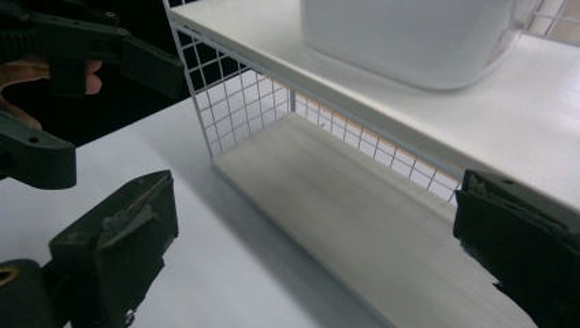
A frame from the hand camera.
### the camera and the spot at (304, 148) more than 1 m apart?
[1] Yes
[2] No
[2]

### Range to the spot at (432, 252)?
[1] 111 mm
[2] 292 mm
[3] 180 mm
[2]

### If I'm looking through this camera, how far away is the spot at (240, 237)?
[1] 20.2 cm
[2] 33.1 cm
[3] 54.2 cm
[2]

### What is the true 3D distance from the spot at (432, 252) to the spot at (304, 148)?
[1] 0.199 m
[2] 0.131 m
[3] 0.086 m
[1]

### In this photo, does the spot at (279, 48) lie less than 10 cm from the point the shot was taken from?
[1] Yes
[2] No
[2]

